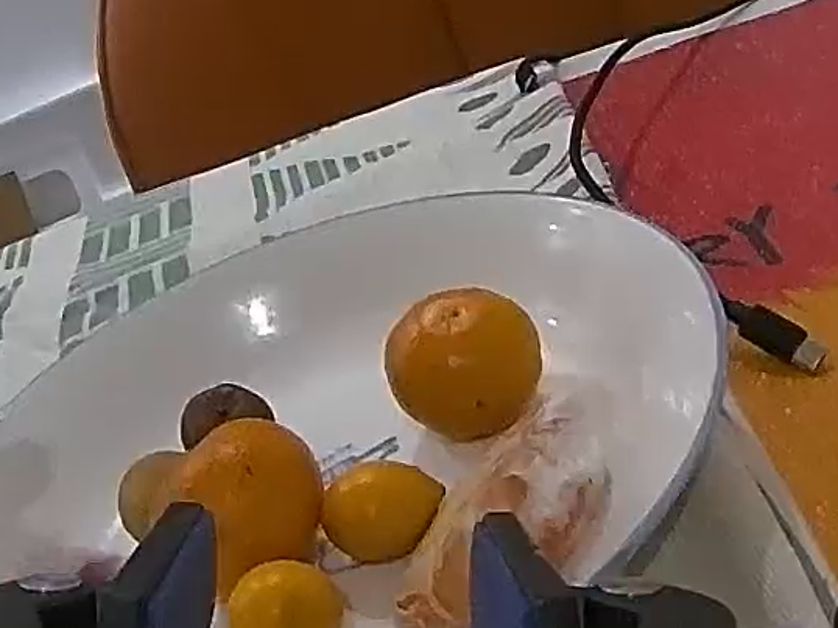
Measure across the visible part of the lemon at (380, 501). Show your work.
Real span ~ 2.4 cm
Edge pixels: (349, 556), (402, 465)
Span in pixels = sqrt((402 - 349)**2 + (556 - 465)**2) = 105 px
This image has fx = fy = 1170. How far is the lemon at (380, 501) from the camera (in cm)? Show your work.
Depth = focal length * real span / span in pixels = 1170 * 2.4 / 105 = 26.7 cm
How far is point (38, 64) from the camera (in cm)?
172.2
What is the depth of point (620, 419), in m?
0.256
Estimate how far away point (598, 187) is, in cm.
37.6
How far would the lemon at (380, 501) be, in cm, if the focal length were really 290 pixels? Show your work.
Depth = focal length * real span / span in pixels = 290 * 2.4 / 105 = 6.6 cm
